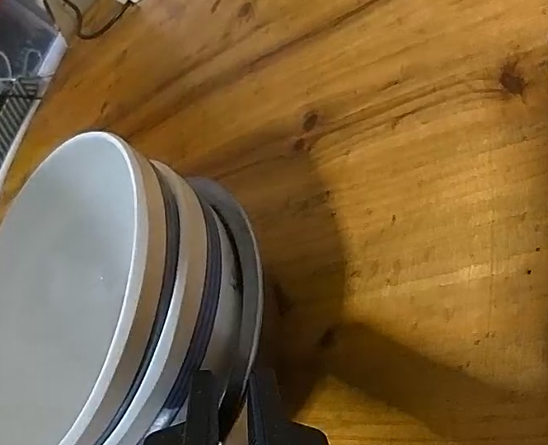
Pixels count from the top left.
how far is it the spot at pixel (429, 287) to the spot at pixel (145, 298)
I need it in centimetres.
approximately 8.2 centimetres
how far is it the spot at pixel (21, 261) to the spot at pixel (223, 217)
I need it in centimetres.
approximately 9.0 centimetres
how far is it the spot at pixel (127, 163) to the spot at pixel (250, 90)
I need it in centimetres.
approximately 12.9 centimetres
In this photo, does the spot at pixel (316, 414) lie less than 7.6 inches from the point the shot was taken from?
yes
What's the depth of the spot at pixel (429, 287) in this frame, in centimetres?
approximately 14.4 centimetres
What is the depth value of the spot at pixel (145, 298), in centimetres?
approximately 11.5 centimetres
